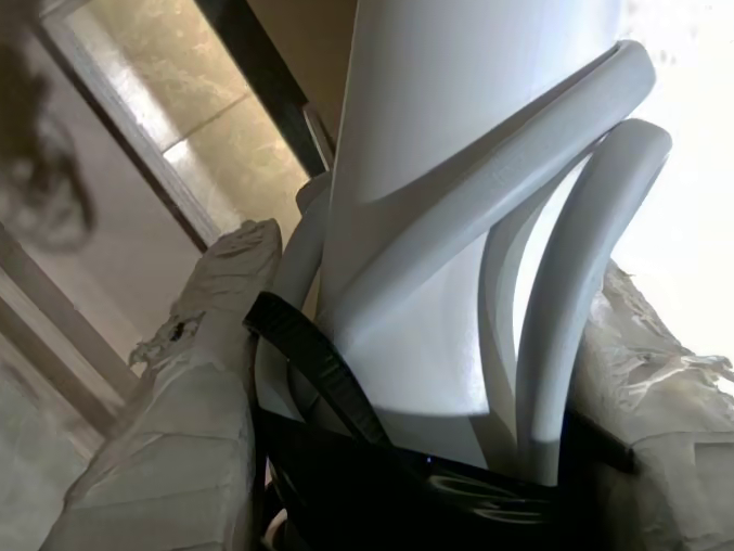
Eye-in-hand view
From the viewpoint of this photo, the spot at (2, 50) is 26.2 inches away.
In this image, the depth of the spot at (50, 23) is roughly 26.4 inches.
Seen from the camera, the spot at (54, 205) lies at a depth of 28.5 inches.
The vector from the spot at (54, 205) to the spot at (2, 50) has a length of 6.1 inches.
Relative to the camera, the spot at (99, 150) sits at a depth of 28.4 inches.
